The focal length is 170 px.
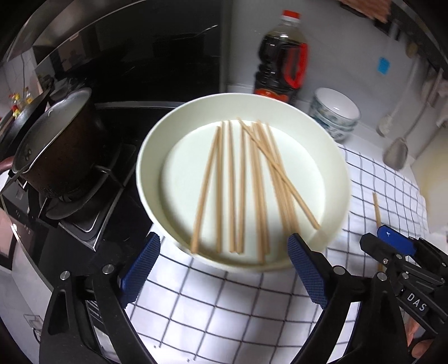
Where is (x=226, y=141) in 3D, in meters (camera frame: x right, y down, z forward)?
(0.004, -0.077, 0.287)

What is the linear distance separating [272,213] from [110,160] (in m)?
0.260

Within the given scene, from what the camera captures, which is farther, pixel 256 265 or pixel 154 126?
pixel 154 126

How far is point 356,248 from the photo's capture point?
8.44 inches

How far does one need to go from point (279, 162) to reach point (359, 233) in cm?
20.0

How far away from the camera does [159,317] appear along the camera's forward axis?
15.8 cm

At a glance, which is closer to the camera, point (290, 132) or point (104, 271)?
point (104, 271)

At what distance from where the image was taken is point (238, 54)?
1.039 ft

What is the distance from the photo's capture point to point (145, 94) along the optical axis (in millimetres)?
373

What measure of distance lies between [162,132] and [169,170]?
0.061 meters

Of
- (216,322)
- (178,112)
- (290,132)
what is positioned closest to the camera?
(216,322)

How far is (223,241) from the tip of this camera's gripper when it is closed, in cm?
7.6

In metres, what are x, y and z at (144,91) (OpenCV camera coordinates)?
(-0.208, -0.249, 0.367)

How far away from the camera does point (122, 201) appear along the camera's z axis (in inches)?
9.72

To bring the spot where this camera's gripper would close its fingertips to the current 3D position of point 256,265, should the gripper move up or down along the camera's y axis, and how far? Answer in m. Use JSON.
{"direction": "down", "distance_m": 0.056}

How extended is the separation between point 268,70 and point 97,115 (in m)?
0.313

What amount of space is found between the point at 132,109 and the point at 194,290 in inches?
18.03

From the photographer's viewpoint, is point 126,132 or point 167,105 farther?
point 167,105

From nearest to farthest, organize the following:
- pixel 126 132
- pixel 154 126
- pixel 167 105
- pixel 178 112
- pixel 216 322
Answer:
1. pixel 216 322
2. pixel 154 126
3. pixel 178 112
4. pixel 126 132
5. pixel 167 105

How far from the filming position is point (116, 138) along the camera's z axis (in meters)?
0.264

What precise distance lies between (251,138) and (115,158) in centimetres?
23.3

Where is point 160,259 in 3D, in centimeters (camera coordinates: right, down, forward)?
(-8.1, 9.3, 19.6)

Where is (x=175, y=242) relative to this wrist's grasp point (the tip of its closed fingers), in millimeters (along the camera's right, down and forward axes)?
(-43, 14, 11)

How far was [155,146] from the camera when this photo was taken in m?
0.229

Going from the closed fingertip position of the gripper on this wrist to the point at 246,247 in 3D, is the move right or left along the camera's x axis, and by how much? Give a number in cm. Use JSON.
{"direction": "right", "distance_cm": 2.7}

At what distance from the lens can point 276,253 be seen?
0.636 ft

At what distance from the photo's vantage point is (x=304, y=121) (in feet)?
0.861
